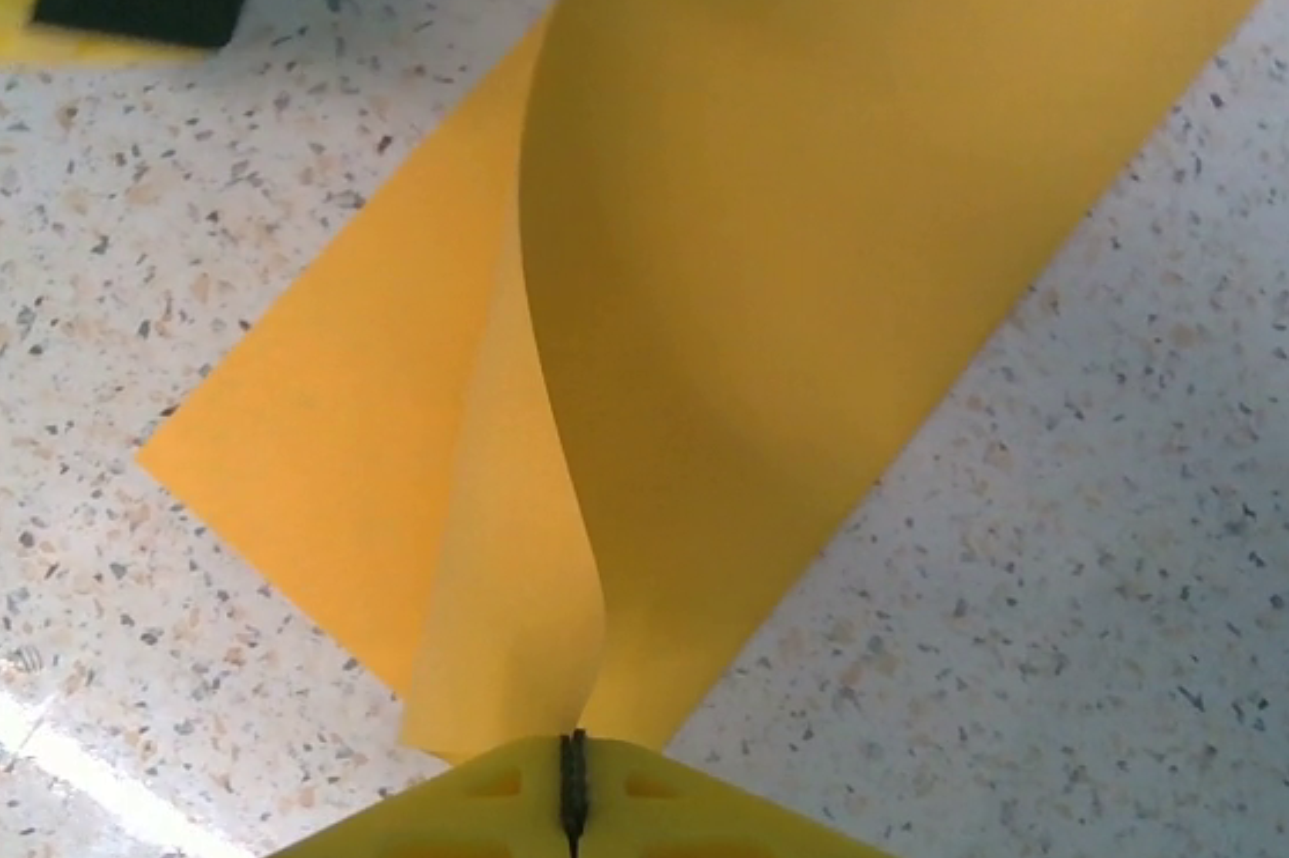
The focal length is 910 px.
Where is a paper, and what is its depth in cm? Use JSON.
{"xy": [577, 396], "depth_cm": 15.5}
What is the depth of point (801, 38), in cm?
16.0
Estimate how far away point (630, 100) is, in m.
0.160
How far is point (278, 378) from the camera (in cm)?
15.6
